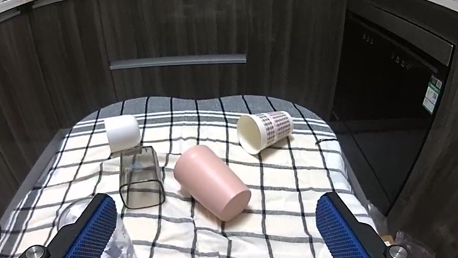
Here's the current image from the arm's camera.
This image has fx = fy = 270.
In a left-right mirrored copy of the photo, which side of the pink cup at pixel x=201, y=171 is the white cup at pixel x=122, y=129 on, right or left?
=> Right.
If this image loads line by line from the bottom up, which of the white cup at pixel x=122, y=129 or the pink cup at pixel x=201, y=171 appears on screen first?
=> The pink cup.
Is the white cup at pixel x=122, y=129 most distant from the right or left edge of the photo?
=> Right.
